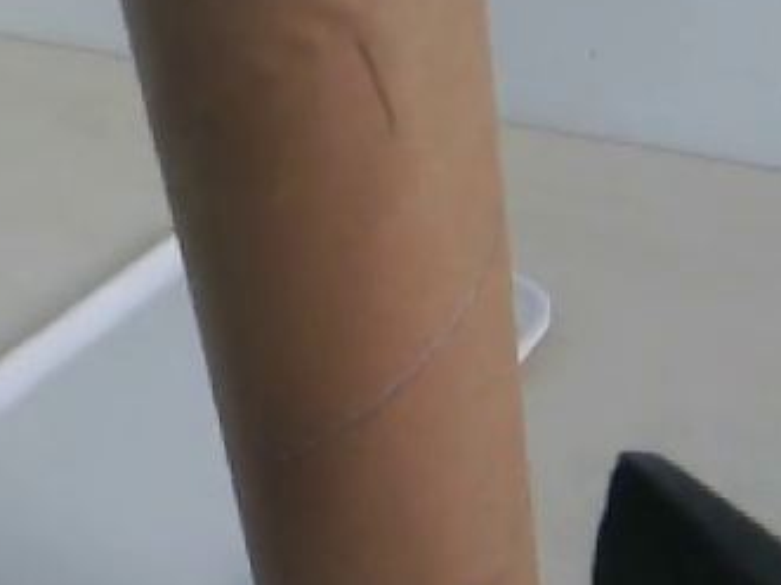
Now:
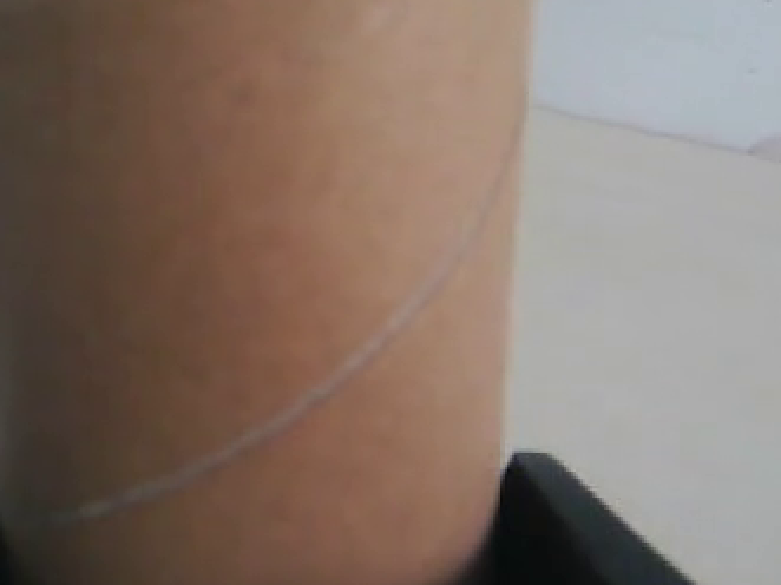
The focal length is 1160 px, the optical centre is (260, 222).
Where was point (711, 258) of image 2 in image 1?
[756, 266]
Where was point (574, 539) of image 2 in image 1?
on the gripper
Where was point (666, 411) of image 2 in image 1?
[717, 394]
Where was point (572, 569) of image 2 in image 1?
on the gripper
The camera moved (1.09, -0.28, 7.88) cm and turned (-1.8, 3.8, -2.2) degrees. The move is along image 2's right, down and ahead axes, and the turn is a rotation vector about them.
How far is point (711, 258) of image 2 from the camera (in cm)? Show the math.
Match in image 1: (756, 266)
Lens distortion: small
Corrected for the turn = (756, 266) rotated by (1.8, -3.8, 2.2) degrees = (666, 246)
Disparity in x = 666 - 711 = -45 px
Pixels from centre = 666 - 260 = 406 px
Depth = (focal length * move right - pixels from centre * move ahead) / disparity = (1160 * 1.09 - 406 * 7.88) / (-45) = (1264.4 - 3199.28) / (-45) = -1934.88 / (-45) = 43.0 cm
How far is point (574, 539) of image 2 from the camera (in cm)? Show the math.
Match in image 1: it moves with the camera, so can't triangulate
Estimated depth ≈ 9.7 cm
